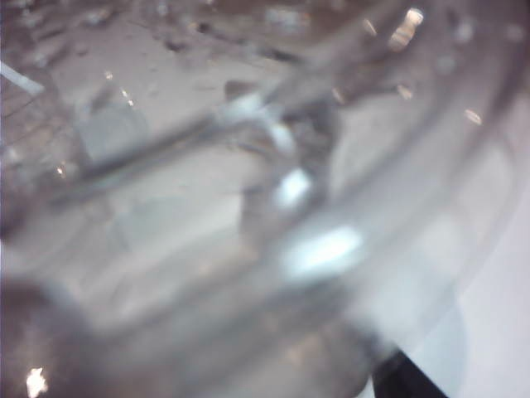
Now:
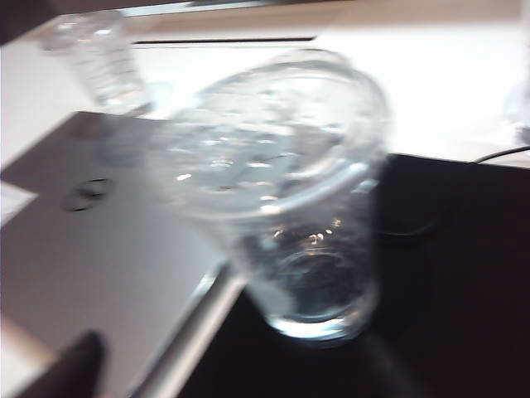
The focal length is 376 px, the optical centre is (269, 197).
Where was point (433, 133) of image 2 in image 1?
out of view
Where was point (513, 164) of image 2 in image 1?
out of view
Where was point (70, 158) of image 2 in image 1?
out of view
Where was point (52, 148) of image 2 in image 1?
out of view
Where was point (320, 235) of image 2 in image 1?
out of view
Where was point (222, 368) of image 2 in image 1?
out of view
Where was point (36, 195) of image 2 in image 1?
out of view
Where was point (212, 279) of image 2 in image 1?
out of view
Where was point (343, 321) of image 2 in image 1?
out of view
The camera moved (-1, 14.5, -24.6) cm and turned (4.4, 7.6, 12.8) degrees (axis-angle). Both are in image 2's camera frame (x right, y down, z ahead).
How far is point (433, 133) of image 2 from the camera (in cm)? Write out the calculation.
Same point in image 1: out of view, so can't triangulate
Depth by eye ≈ 30.4 cm
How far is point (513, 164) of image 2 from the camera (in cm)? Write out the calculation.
Same point in image 1: out of view, so can't triangulate
Depth by eye ≈ 25.6 cm
